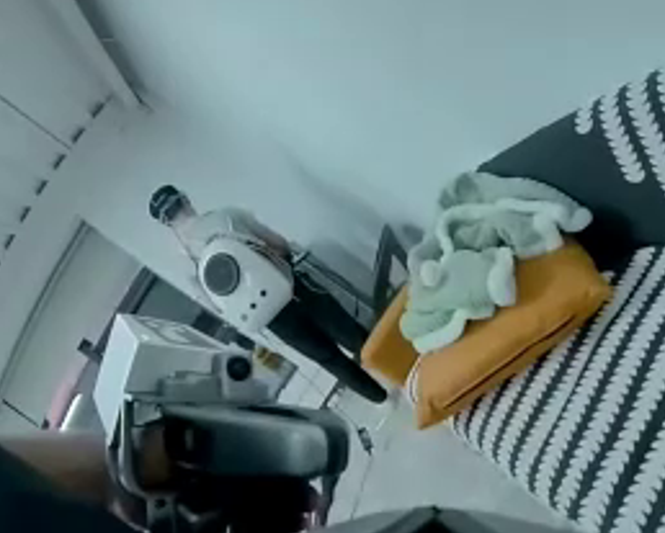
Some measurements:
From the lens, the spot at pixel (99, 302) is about 329 centimeters away.
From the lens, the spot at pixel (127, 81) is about 285 centimeters away.
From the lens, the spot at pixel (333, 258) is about 318 centimeters away.
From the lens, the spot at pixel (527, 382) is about 70 centimeters away.
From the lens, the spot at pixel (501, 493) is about 101 centimeters away.
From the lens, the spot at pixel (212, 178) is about 317 centimeters away.
